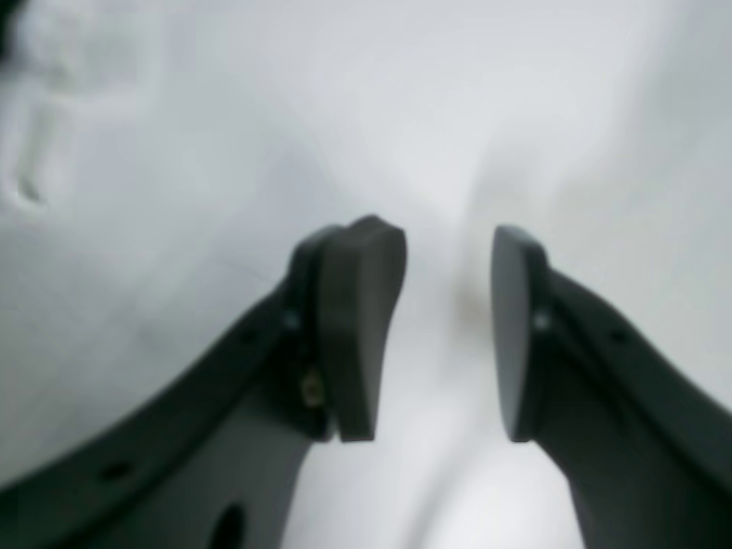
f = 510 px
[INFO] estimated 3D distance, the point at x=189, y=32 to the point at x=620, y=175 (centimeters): 20.9
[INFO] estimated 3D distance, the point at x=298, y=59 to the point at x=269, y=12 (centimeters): 2.9
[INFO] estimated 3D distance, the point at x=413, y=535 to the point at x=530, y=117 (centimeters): 16.6
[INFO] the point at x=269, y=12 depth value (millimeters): 243
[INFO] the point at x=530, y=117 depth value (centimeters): 19.1
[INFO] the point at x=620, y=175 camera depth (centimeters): 17.6
